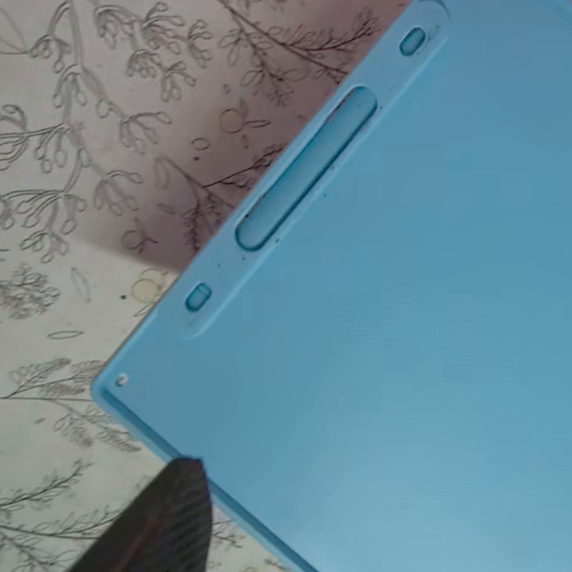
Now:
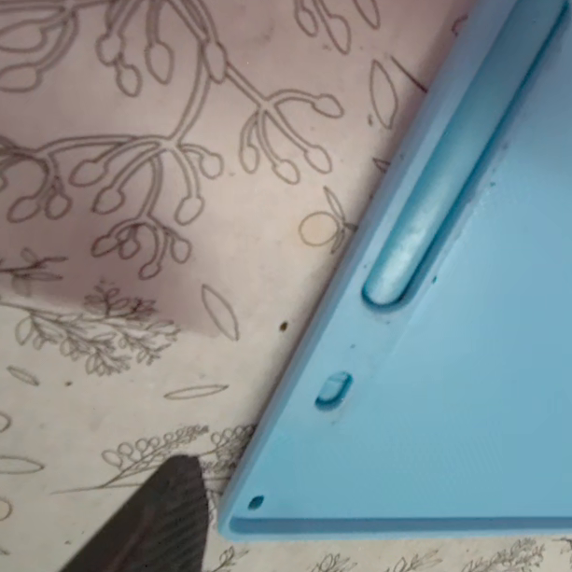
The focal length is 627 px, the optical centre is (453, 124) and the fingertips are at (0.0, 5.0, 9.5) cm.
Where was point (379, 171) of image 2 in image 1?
[162, 210]
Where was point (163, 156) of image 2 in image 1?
[58, 200]
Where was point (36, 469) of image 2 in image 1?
out of view
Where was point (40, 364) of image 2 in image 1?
out of view
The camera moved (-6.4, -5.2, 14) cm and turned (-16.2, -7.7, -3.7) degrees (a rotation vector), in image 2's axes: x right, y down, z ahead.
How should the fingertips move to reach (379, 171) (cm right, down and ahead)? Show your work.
Same point in image 1: (162, 210)
Lens distortion: small
Without the rotation = (162, 210) rotated by (16.2, 7.7, 3.7) degrees = (259, 16)
Parallax in y = 16 - 171 = -155 px
Pixels from centre = 16 - 124 = -108 px
Depth = (focal length * move down - pixels from centre * move ahead) / parallax = (627 * (-5.2) - (-108) * 14) / (-155) = (-3260.4 - (-1512)) / (-155) = -1748.4 / (-155) = 11.3 cm
Right of the camera = (x - centre x) * depth / focal length = (379 - 453) * 11.3 / 627 = -1.3 cm
Down from the camera = (y - centre y) * depth / focal length = (171 - 124) * 11.3 / 627 = 0.8 cm
Offset = (right, down, depth) - fingertips = (-1.3, 0.8, 11.3) - (0.0, 5.0, 9.5) = (-1.3, -4.2, 1.8) cm
Is that point where the fingertips would close? no
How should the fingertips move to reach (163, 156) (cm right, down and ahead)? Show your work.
Same point in image 1: (58, 200)
Lens distortion: small
Without the rotation = (58, 200) rotated by (16.2, 7.7, 3.7) degrees = (166, 1)
Parallax in y = 1 - 156 = -155 px
Pixels from centre = 1 - 124 = -123 px
Depth = (focal length * move down - pixels from centre * move ahead) / parallax = (627 * (-5.2) - (-123) * 14) / (-155) = (-3260.4 - (-1722)) / (-155) = -1538.4 / (-155) = 9.9 cm
Right of the camera = (x - centre x) * depth / focal length = (163 - 453) * 9.9 / 627 = -4.6 cm
Down from the camera = (y - centre y) * depth / focal length = (156 - 124) * 9.9 / 627 = 0.5 cm
Offset = (right, down, depth) - fingertips = (-4.6, 0.5, 9.9) - (0.0, 5.0, 9.5) = (-4.6, -4.5, 0.4) cm
Is that point where the fingertips would close? no
